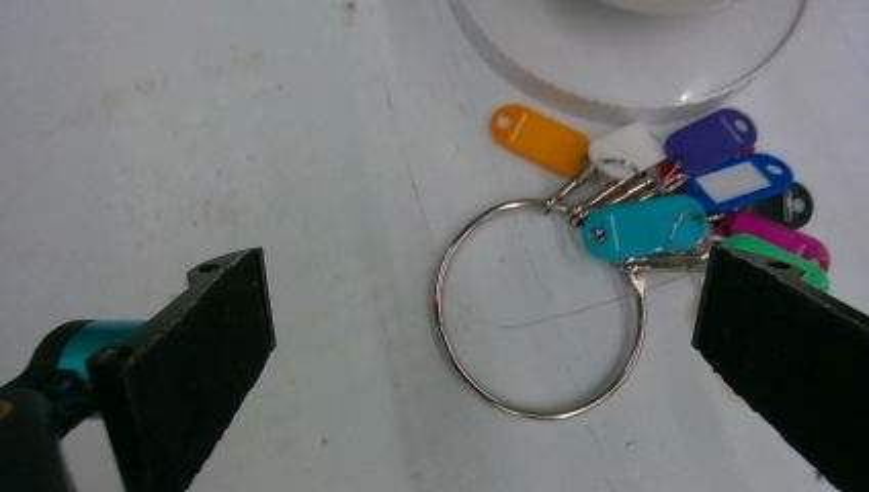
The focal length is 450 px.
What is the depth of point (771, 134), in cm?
19.7
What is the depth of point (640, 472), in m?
0.17
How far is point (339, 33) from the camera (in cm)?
20.7
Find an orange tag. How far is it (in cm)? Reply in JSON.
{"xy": [548, 142], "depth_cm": 19.3}
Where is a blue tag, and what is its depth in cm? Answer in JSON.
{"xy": [632, 230], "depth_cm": 17.4}
